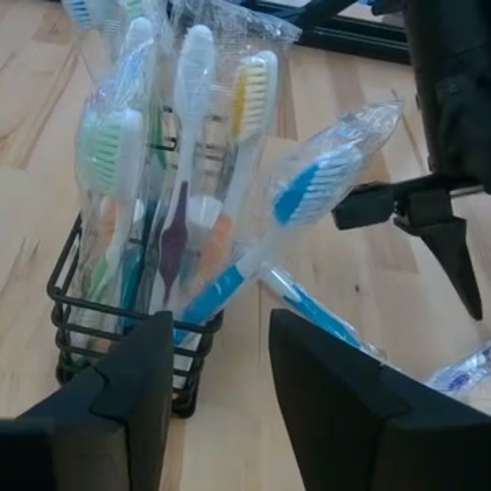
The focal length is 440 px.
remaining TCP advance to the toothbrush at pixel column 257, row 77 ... 0.061m
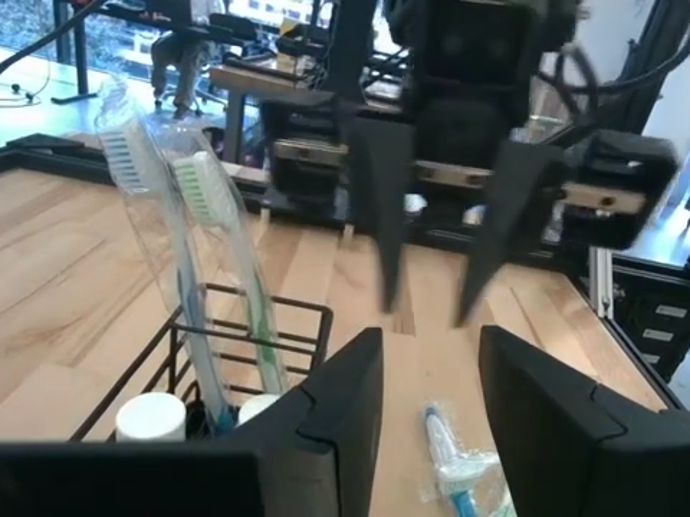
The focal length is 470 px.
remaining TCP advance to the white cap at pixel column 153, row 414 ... 0.038m
